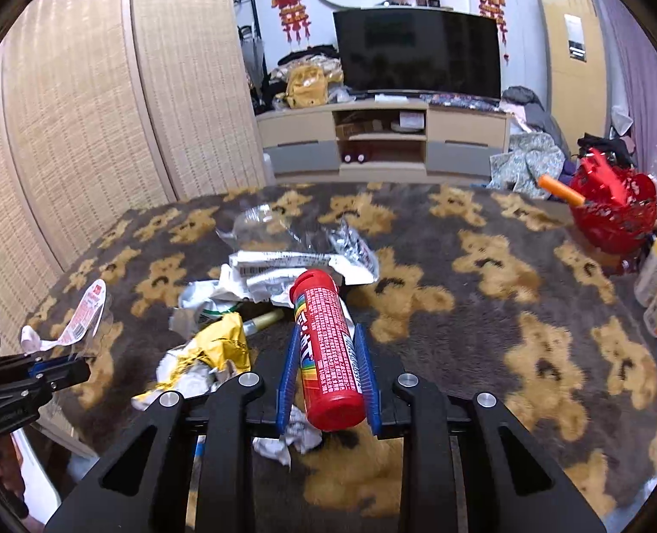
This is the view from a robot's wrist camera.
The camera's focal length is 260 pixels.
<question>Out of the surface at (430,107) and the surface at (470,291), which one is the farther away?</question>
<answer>Measured from the camera, the farther of the surface at (430,107) and the surface at (470,291) is the surface at (430,107).</answer>
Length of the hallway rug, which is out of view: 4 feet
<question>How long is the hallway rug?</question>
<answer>4 feet</answer>
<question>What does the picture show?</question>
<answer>My black gripper with blue-edged fingers is at a red cylindrical container, with crumpled wrappers behind it on a table covered in a flower-patterned cloth, and a TV on a cabinet in the background.</answer>
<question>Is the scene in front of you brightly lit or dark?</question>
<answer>It is brightly and fairly evenly lit.</answer>
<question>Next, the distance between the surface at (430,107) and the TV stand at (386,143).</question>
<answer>Between the surface at (430,107) and the TV stand at (386,143), the distance is 37.3 cm.</answer>
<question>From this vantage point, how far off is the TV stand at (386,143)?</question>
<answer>From the viewpoint of this photo, the TV stand at (386,143) is 142.0 cm away.</answer>
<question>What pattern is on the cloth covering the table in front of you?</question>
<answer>It has tan flower shapes on a dark brownish background.</answer>
